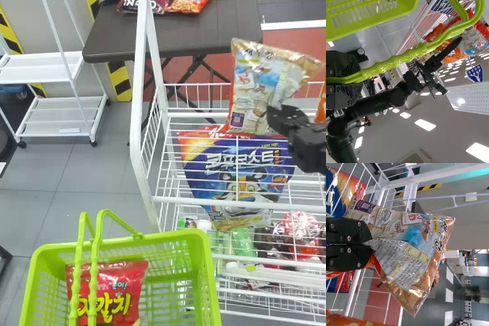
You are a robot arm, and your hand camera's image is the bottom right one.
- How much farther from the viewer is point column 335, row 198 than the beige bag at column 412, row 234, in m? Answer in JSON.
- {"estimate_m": 0.126}
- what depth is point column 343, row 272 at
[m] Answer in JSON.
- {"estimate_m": 0.304}
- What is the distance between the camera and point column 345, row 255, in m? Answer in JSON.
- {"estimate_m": 0.131}
